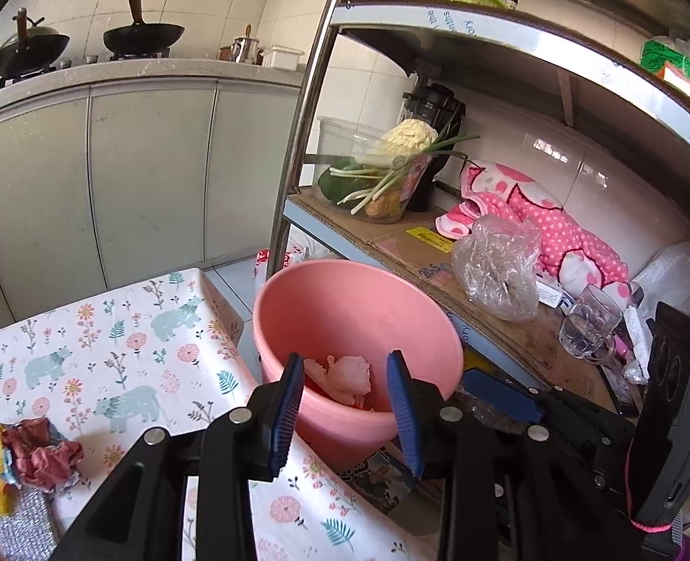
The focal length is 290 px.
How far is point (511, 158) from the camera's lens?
588 millimetres

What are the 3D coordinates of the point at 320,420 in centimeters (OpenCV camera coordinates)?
(-2.1, 11.8, 23.0)

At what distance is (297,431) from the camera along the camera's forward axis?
0.27 m

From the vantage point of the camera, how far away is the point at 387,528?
15.6 cm

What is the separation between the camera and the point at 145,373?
216 millimetres

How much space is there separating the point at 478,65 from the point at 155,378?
2.807 feet

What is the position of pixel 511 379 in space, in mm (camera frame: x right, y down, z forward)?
(234, 138, 350)

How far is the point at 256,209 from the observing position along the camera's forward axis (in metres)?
1.09

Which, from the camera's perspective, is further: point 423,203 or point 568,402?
point 423,203

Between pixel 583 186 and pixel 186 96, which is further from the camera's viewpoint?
pixel 186 96

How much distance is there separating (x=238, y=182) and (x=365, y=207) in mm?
655

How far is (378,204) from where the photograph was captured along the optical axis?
49.2 centimetres

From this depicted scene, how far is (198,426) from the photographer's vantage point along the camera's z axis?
19.8cm

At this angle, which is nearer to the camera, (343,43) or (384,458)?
(384,458)

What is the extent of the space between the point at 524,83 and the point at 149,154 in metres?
1.00

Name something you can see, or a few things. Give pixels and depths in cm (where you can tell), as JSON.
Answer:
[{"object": "floral-clothed table", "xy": [125, 344], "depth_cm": 23.0}, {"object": "crumpled red paper", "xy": [44, 448]}, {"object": "pink dotted cloth", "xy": [540, 220]}, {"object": "pink bucket", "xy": [349, 306], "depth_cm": 40.8}, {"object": "silver scrubber", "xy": [25, 521]}, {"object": "plastic bag", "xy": [498, 267]}]

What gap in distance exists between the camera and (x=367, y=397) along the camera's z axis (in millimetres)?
437

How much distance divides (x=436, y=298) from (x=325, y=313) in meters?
0.15
